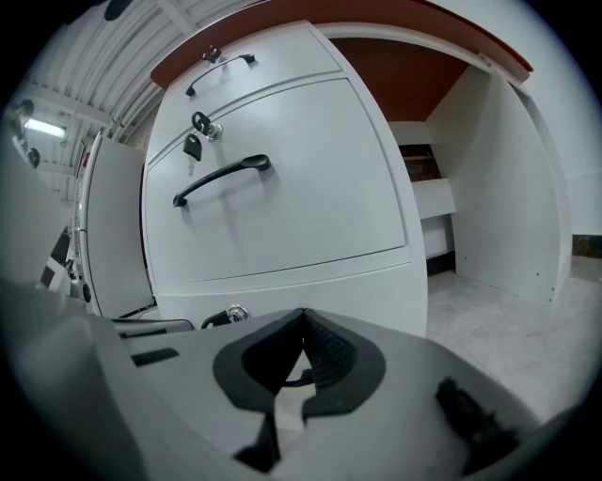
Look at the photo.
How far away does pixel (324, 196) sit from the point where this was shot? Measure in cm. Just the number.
10.0
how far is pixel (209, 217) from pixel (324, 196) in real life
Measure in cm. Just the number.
10.5
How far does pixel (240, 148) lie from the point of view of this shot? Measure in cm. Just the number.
10.9
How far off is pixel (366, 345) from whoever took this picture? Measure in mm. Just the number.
53
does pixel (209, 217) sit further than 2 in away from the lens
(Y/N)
Y
